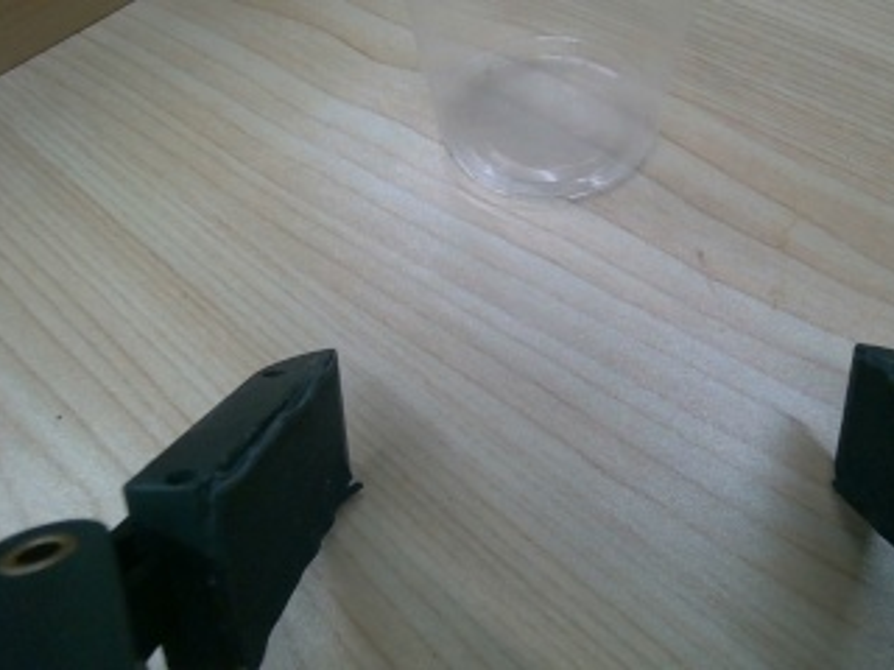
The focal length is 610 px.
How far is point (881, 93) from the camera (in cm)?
14.4
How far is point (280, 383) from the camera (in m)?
0.075
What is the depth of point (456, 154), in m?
0.134
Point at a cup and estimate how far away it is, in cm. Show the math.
Location: (546, 68)
Edge pixels: (434, 99), (660, 99)
Size in pixels = 660 − 434 = 226 px
Physical size ≈ 4.9 cm
Distance = focal length × physical size ÷ size in pixels = 610 × 4.9 ÷ 226 = 13.2 cm
